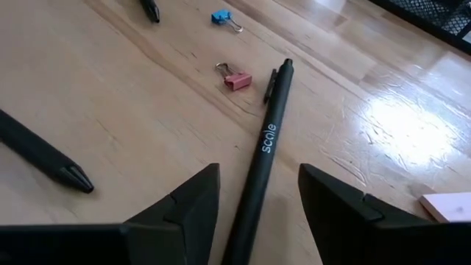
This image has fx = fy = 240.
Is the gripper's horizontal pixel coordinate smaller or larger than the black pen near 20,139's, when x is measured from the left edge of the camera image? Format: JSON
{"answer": "larger"}
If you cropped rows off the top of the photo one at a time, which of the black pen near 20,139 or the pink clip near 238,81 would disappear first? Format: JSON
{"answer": "the pink clip"}
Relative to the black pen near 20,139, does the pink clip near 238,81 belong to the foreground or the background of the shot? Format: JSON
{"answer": "the background"}
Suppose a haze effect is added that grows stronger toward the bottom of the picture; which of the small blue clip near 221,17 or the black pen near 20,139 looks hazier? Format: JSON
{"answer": "the black pen"}
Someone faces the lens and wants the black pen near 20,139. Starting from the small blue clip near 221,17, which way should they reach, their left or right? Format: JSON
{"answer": "right"}
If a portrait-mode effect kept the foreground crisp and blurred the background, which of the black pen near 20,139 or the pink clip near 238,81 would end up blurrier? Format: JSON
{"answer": "the pink clip"}
